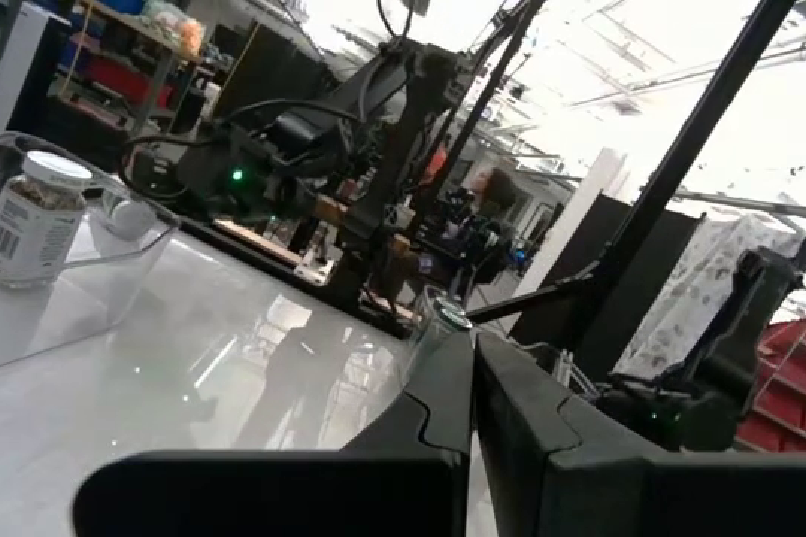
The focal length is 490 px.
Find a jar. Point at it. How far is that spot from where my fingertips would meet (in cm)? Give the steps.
Where the fingertips would meet: at (476, 357), depth ≈ 11.0 cm
Jar: at (42, 203), depth ≈ 40.5 cm
Forward = object depth − fingertip depth = 40.5 − 11.0 = 29.5 cm
Right of the fingertips ≈ -34.0 cm
Down from the fingertips ≈ -7.8 cm
Distance = √(forward² + right² + down²) = √(29.5² + (-34.0)² + (-7.8)²) = 45.7 cm
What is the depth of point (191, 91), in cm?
390.0
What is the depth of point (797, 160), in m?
3.563
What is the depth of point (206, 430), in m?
0.374
